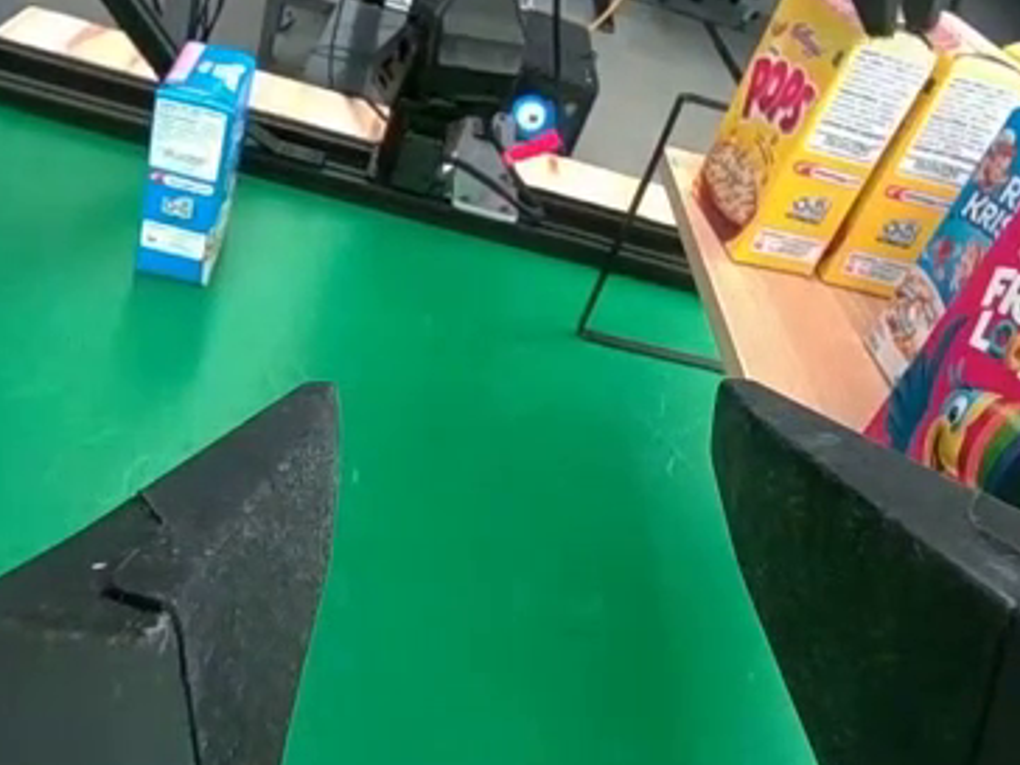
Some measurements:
Q: The blue cereal box near (x=203, y=96) never gets reached by a sideways scan starting at the image centre if the scan goes which way, left or right?
A: right
Q: Would swinging the camera right bring the yellow box near (x=982, y=85) closer to the middle of the image?
A: yes
